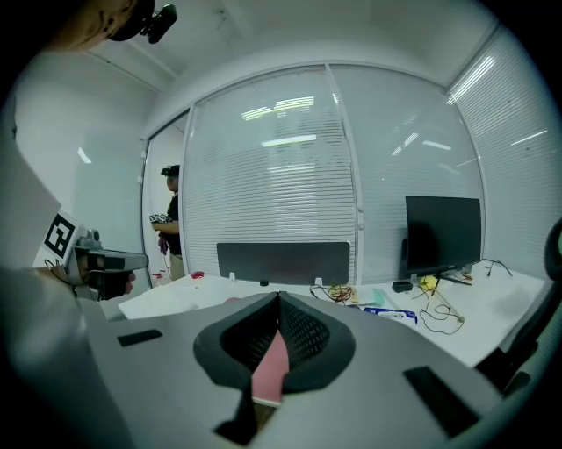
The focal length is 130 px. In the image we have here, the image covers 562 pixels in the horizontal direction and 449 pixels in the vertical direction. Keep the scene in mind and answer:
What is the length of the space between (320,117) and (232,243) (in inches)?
37.35

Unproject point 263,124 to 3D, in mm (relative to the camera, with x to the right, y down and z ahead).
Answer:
(-112, -671, 738)

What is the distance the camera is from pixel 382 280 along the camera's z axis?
60.3 centimetres

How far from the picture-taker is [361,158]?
615 mm

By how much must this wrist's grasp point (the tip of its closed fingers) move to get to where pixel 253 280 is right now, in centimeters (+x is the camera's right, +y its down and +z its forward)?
(-15.9, 27.1, 64.5)

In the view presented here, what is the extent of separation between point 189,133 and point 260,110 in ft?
2.18

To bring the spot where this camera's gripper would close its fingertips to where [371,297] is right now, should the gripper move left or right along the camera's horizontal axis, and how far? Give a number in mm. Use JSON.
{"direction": "right", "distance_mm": 396}

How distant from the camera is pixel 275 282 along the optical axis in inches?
28.35

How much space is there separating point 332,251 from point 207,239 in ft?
2.65

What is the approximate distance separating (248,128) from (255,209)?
1.852ft

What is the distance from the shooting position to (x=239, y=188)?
790 millimetres

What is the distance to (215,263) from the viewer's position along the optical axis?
85.2 centimetres

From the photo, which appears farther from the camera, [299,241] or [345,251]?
[299,241]

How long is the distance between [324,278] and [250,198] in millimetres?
616

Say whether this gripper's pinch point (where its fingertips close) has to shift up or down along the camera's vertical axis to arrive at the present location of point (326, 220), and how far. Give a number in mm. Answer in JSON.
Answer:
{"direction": "up", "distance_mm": 83}

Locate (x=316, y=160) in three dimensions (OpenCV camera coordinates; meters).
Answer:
(0.198, -0.369, 0.678)

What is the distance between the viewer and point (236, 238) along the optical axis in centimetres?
80.5

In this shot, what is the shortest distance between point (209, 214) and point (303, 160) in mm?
701

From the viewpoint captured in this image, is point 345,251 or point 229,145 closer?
point 345,251

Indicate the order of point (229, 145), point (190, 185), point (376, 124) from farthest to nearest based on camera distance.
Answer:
point (190, 185) > point (229, 145) > point (376, 124)

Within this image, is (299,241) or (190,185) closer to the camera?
(299,241)

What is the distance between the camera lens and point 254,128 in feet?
2.47

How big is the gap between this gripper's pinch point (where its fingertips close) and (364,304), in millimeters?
528

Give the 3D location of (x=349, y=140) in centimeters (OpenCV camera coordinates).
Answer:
(38.7, -48.1, 61.8)

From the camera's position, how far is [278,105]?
0.71 meters

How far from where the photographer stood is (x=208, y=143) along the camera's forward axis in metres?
0.84

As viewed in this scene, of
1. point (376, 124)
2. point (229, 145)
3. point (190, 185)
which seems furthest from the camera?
point (190, 185)
